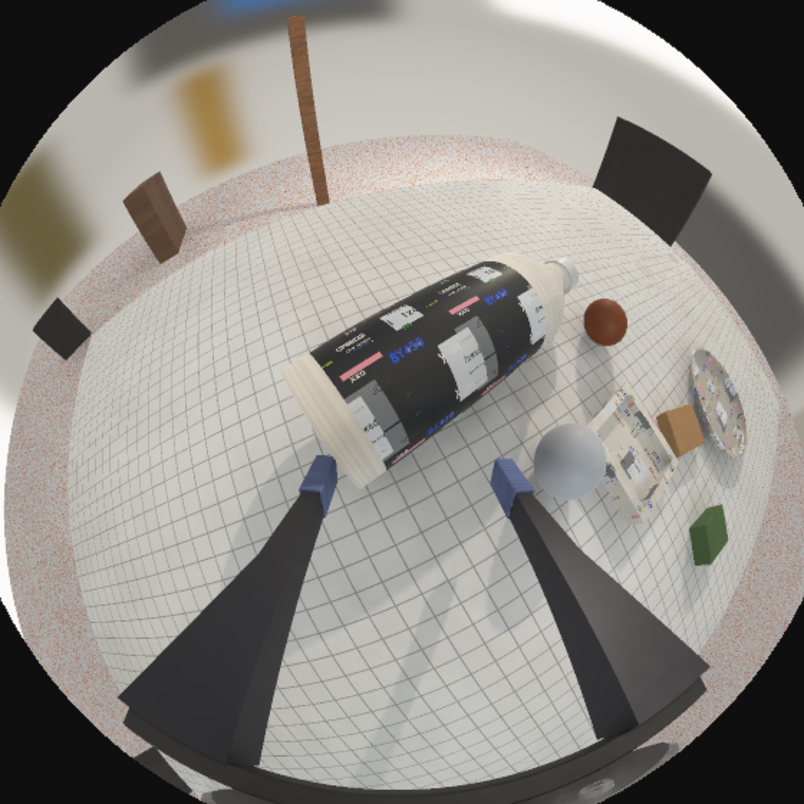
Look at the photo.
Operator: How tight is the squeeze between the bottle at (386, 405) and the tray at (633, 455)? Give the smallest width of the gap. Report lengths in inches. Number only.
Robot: 2
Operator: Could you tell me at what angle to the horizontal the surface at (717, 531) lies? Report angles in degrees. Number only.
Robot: 0
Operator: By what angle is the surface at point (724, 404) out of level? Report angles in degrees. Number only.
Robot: 1
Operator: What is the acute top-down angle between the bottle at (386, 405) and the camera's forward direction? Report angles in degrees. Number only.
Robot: 53
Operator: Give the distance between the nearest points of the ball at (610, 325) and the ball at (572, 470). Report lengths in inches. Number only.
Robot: 4
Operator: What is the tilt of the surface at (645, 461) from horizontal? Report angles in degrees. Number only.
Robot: 0
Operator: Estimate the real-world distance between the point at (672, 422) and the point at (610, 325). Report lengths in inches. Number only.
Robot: 4
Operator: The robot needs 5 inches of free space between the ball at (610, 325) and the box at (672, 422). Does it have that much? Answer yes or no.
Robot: No.
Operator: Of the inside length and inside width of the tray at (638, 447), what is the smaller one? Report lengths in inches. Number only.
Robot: 2
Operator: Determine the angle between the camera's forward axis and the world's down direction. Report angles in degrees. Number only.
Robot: 25
